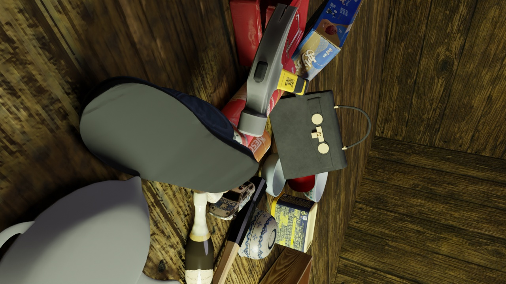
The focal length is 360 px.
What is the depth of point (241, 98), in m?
0.59
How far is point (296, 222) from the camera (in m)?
0.93
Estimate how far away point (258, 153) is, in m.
0.59
